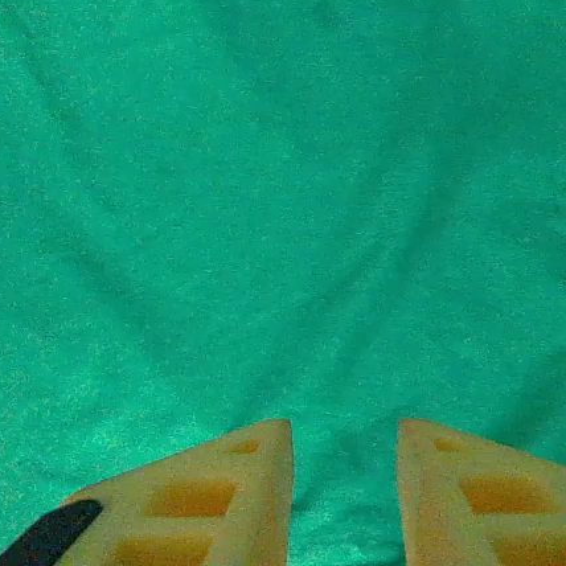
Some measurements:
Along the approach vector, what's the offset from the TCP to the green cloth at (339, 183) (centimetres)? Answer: The green cloth at (339, 183): 15.5 centimetres.
